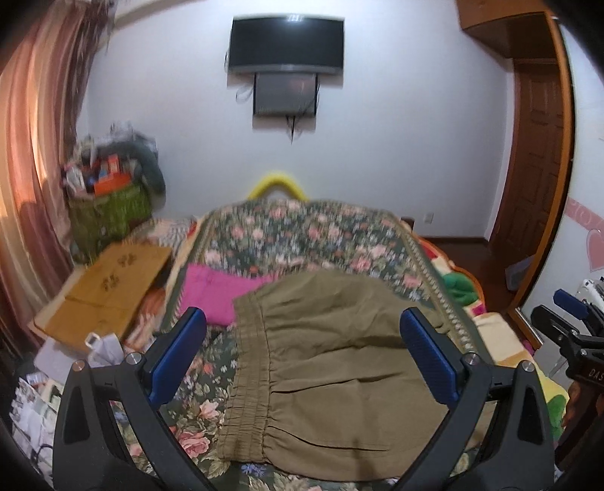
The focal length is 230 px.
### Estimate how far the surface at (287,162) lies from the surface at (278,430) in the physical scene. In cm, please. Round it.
It comes to 154 centimeters.

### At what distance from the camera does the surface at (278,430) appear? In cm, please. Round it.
Maybe 19 centimeters.

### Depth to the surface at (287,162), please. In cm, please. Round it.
Close to 153 centimeters.

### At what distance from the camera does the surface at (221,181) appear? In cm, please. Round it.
The depth is 154 centimeters.

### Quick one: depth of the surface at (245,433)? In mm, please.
The camera is 182 millimeters from the surface at (245,433).

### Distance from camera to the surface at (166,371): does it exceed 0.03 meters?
yes

